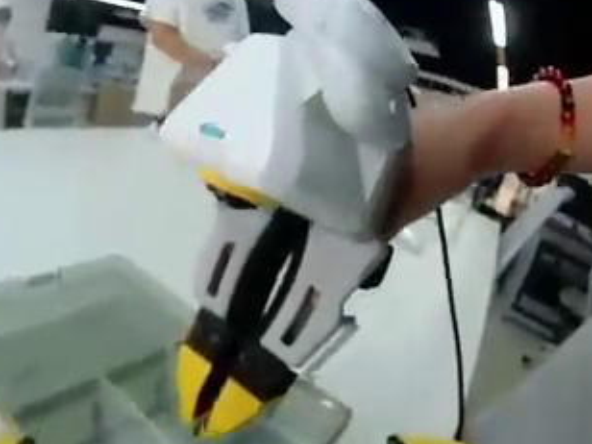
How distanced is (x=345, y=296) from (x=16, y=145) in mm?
922

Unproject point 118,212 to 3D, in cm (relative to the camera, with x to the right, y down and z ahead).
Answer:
(-25.4, -1.7, 54.9)

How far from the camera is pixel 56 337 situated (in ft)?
0.753

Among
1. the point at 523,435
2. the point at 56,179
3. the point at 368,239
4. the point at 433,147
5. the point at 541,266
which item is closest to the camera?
the point at 368,239

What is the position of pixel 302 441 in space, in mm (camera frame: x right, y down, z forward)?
(10, 142, 242)

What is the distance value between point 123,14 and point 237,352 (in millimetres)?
4981

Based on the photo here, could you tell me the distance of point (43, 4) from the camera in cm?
345.8

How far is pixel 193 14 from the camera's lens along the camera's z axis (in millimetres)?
1429

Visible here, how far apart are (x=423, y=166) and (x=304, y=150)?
0.284 feet

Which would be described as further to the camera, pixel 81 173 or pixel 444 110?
pixel 81 173

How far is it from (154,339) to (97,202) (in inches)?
14.73

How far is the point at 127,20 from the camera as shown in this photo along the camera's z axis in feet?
13.434

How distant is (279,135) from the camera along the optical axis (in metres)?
0.110

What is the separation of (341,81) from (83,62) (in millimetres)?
3746

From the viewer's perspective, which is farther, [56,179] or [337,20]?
[56,179]

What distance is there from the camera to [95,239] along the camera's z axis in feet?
1.467

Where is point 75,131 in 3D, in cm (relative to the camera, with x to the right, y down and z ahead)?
(-61.7, -27.6, 103.4)

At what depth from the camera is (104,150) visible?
892 millimetres

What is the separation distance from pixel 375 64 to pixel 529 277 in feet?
10.999

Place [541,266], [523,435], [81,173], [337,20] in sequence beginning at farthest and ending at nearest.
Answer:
[541,266]
[81,173]
[523,435]
[337,20]

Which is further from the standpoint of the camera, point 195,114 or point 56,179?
point 56,179

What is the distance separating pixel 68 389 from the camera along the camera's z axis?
0.633ft

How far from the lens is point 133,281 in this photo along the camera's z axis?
1.042 ft
